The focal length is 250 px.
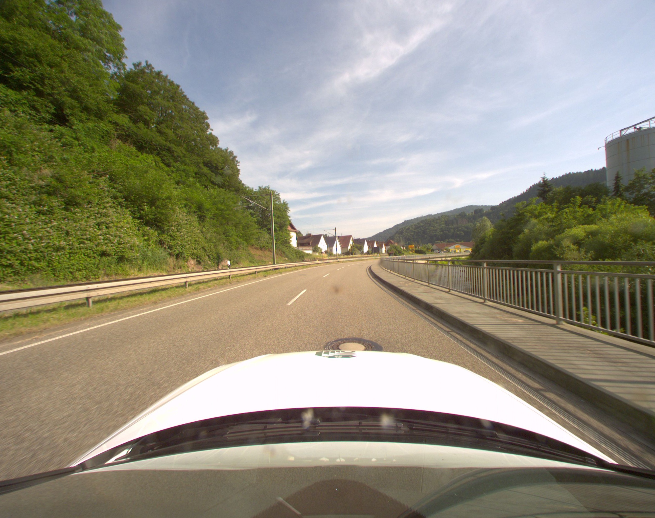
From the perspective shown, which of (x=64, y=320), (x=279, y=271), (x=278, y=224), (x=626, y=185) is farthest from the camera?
(x=278, y=224)

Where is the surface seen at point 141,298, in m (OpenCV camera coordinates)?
(-6.08, 1.28, 7.81)

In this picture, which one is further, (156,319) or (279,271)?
(279,271)

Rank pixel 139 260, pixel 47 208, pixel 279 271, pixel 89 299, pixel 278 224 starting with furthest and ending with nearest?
pixel 278 224, pixel 279 271, pixel 139 260, pixel 47 208, pixel 89 299

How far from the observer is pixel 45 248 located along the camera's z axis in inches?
474

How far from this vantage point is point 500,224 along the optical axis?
42880 millimetres

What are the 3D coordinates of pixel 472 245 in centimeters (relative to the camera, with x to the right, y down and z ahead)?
(3562, -290, 6202)

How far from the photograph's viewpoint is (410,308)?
7260 mm

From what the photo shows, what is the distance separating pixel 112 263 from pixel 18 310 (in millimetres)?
11386

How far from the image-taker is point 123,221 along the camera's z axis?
665 inches

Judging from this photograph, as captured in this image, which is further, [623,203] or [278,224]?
[278,224]

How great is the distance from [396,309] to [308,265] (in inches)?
1118

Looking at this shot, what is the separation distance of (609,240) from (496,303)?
23.1 metres

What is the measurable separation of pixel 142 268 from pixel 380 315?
61.6 ft

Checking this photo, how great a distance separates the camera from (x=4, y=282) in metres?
10.6

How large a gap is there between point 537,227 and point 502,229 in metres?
12.1

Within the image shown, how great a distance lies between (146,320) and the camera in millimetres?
5904

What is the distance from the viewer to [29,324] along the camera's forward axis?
4.94 meters

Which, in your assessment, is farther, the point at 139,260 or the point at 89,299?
the point at 139,260

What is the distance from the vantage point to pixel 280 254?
4877 cm

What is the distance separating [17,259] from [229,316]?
40.5 ft

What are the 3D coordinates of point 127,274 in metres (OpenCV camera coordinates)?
(-13.55, 1.12, 16.26)

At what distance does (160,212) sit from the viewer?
18.9 metres
